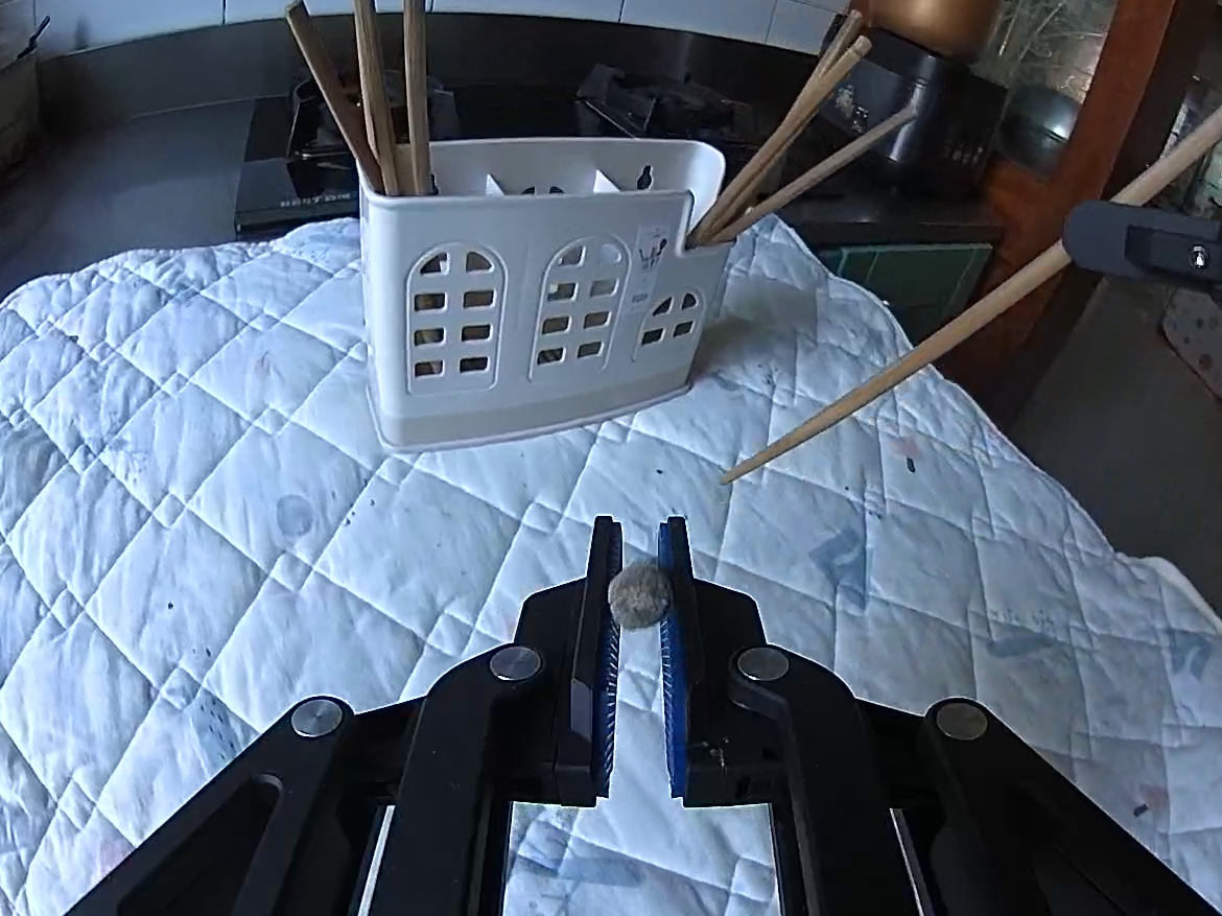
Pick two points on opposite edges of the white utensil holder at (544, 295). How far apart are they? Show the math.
Physical size ≈ 15.5 cm
Edges: (541, 139), (554, 430)
Size in pixels = √((554 − 541)² + (430 − 139)²) = 291 px
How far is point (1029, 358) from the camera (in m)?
1.082
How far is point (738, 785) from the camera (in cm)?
6.7
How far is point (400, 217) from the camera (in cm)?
23.7
